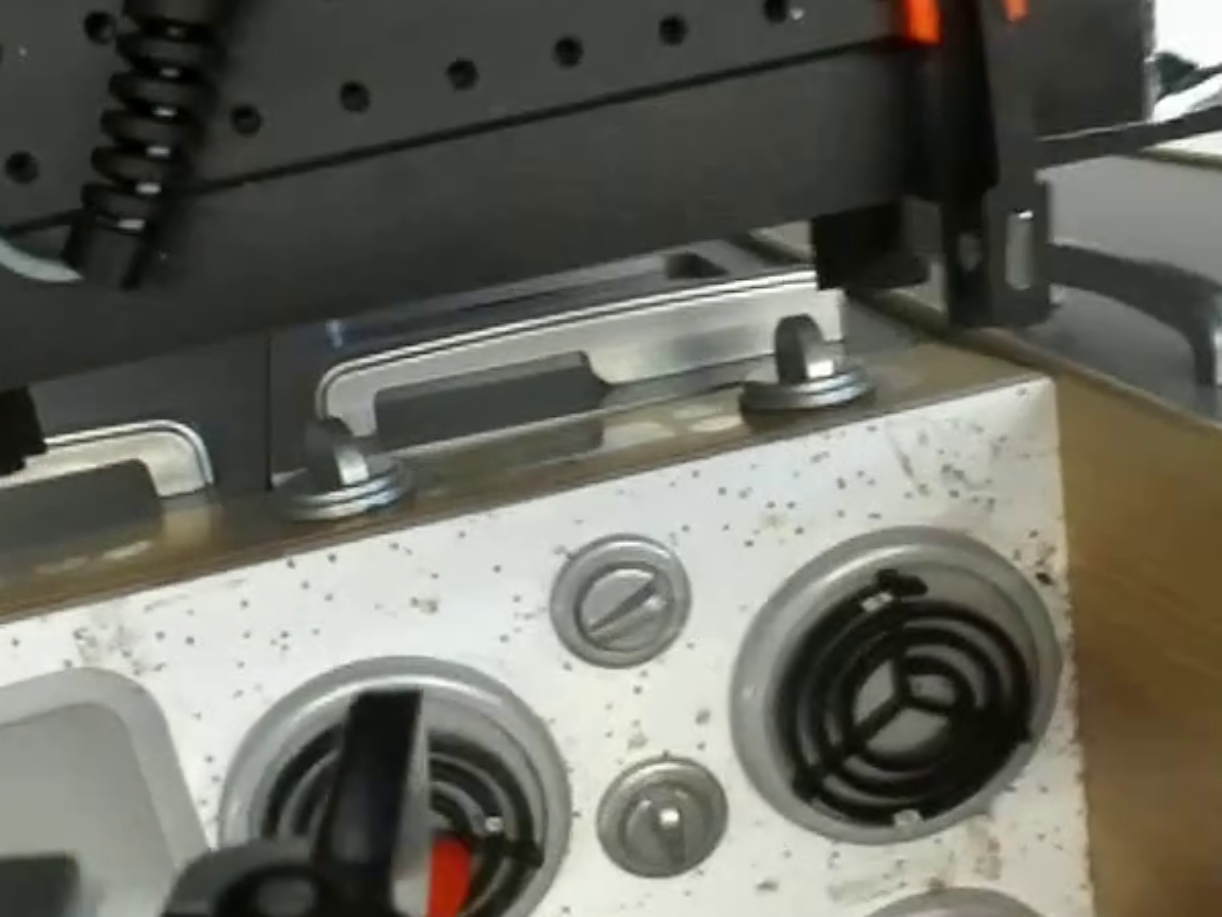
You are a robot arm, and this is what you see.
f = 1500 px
**For a two-finger grasp, how wide is the burner at [901, 647]?**
127 millimeters

